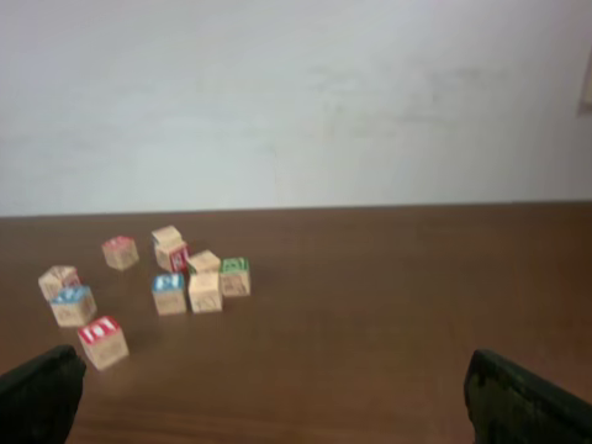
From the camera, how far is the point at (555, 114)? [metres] Somewhere near 0.552m.
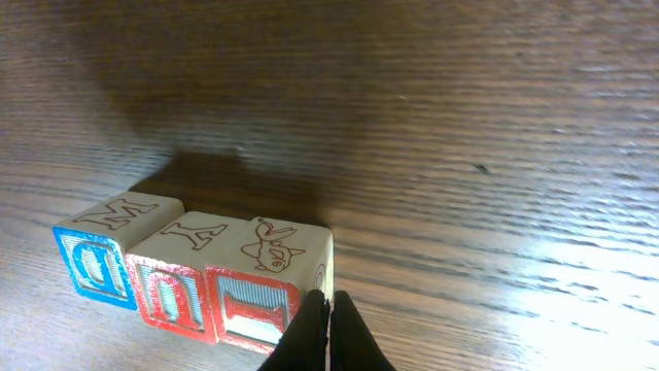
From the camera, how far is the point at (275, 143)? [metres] Somewhere near 0.108m.
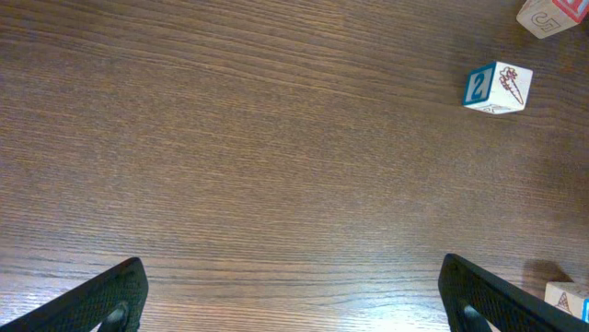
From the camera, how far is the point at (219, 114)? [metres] Somewhere near 0.225m.
